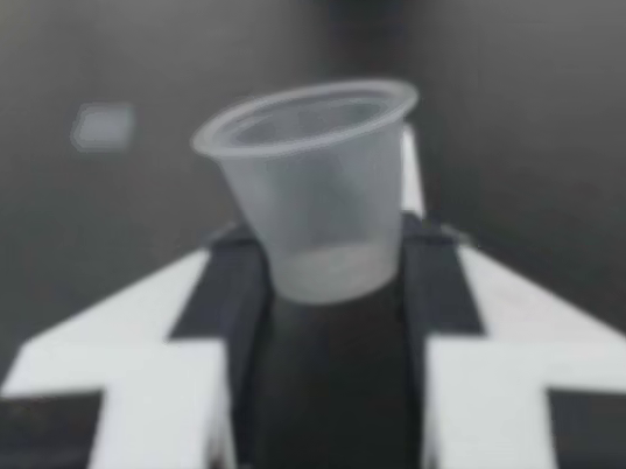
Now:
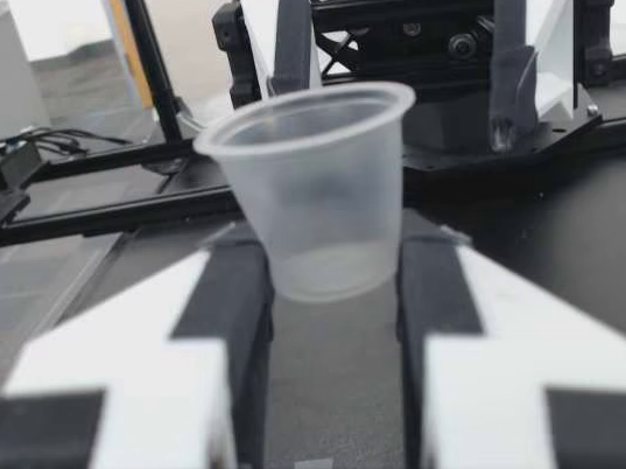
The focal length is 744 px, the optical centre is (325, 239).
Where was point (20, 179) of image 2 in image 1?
out of view
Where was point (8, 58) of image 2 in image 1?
out of view
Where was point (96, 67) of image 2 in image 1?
out of view
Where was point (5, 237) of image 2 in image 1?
out of view
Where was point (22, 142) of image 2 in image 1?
out of view
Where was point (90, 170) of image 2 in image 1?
out of view
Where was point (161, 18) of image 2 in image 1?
out of view
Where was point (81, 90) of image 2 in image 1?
out of view
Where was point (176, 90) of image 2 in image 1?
out of view
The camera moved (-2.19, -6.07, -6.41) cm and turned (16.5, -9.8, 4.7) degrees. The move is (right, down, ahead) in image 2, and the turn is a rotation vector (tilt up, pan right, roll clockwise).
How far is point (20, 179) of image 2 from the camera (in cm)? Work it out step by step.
Same point in image 1: out of view, so can't triangulate
Depth: about 81.3 cm
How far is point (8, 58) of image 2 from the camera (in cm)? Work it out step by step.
Same point in image 1: out of view, so can't triangulate
Depth: about 358.9 cm
